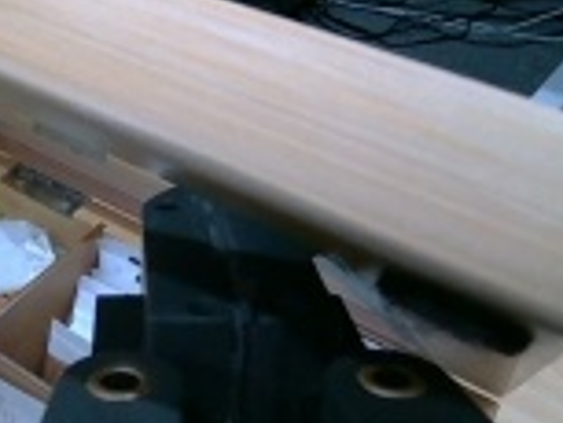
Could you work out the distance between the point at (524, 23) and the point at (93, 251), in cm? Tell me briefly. Straight line: 205.5 centimeters.
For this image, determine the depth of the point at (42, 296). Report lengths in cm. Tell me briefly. Maybe 27.6 centimeters.
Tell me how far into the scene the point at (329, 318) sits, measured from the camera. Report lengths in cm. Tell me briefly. Estimated at 8.4 centimeters.
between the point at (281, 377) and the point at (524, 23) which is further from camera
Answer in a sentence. The point at (524, 23) sits farther back.
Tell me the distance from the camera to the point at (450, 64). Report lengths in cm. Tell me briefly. Roughly 198.6 centimeters.
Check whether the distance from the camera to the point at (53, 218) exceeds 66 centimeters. no
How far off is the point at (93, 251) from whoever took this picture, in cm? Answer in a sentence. It's roughly 29.5 centimeters from the lens.
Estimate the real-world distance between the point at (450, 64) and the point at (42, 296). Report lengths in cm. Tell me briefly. 181.6 centimeters
